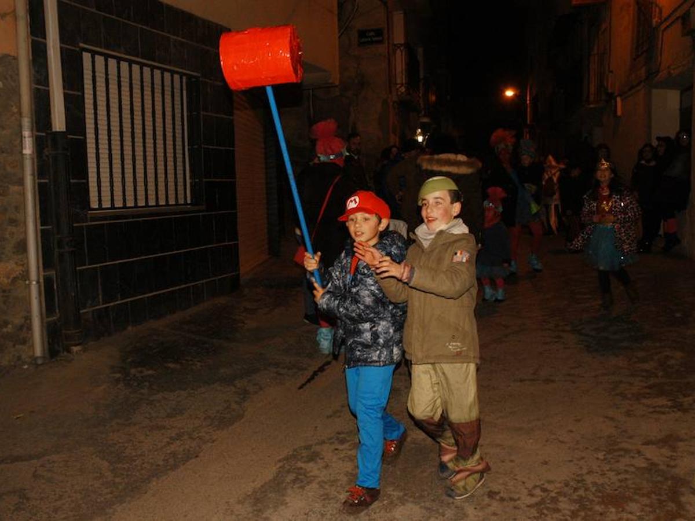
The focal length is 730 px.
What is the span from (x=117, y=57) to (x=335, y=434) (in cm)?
436

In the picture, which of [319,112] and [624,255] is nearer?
[624,255]

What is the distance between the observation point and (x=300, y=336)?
6833mm

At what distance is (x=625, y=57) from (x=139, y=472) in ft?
46.0

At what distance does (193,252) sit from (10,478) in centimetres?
424

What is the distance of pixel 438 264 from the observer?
134 inches

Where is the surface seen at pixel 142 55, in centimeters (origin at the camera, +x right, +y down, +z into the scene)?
(-201, -201, 719)

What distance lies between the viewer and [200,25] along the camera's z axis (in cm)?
816

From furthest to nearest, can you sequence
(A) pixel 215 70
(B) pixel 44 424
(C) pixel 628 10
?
(C) pixel 628 10 > (A) pixel 215 70 > (B) pixel 44 424

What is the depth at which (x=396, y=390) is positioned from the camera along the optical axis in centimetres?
527

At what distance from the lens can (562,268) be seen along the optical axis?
10187 mm

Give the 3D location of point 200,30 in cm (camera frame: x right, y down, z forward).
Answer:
(-164, -256, 816)

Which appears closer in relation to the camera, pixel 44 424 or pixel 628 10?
pixel 44 424

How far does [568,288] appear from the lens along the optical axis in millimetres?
8667

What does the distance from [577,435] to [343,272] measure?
1.80 meters

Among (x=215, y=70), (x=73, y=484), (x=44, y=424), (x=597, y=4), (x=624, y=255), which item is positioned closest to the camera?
(x=73, y=484)

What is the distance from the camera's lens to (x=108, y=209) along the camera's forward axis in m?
6.85

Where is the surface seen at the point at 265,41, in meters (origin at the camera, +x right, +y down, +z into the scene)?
(-0.37, -0.99, 3.31)

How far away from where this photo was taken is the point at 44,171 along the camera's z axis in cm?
592

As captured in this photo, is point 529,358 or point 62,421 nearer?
point 62,421

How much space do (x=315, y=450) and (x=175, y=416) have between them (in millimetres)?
1144

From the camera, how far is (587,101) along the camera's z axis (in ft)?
60.9

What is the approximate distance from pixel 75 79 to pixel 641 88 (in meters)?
10.6
